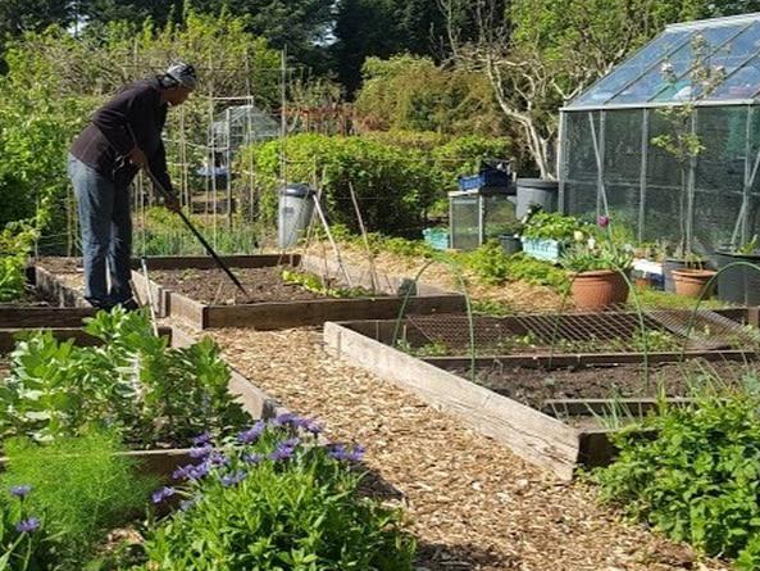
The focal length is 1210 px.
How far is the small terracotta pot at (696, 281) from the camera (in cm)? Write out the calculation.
Edges: (671, 274), (716, 275)
Physical size ≈ 39.9 cm
Size in pixels = √((716 − 671)² + (275 − 274)²) = 45 px
Distance = focal length × physical size / size in pixels = 1210 × 39.9 / 45 = 1072.9 cm
